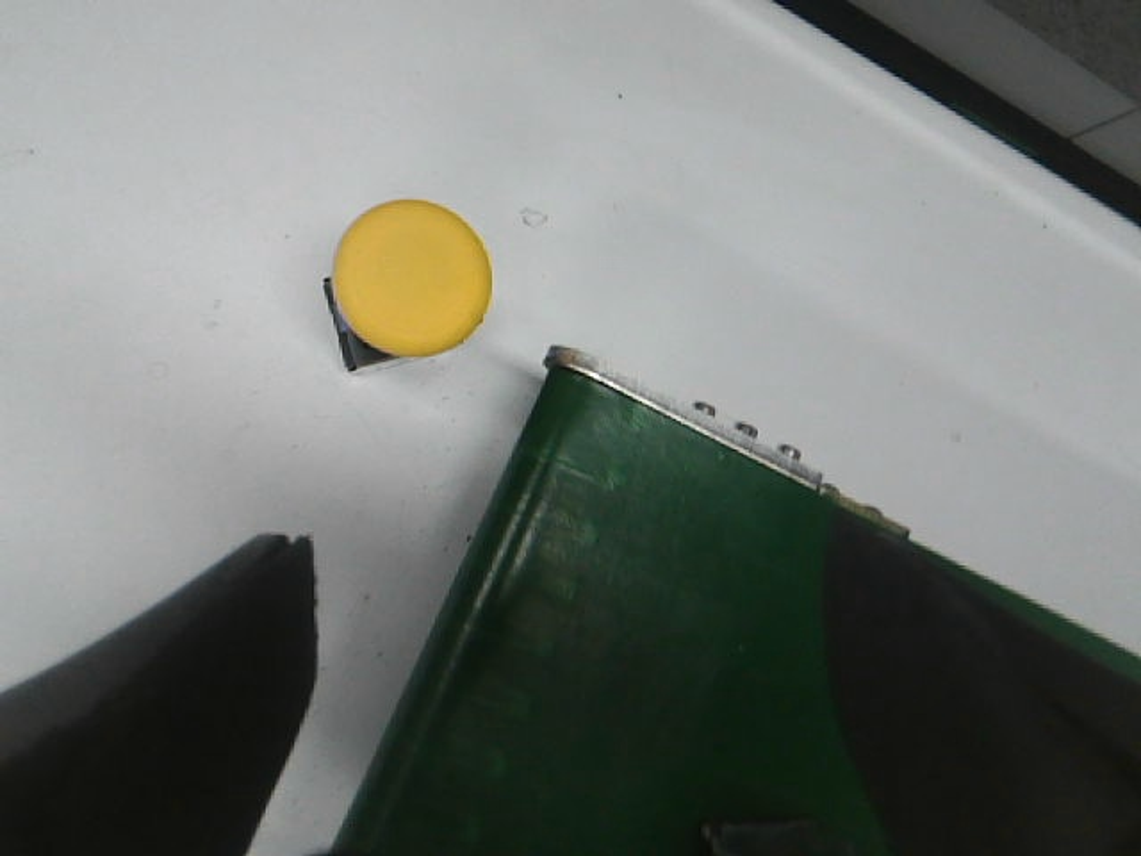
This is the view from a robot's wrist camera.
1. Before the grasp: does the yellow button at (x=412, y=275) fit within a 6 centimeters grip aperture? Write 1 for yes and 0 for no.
1
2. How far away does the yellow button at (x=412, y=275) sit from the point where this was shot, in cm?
21.3 centimeters
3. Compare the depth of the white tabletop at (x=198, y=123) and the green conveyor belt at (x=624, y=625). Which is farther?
The white tabletop
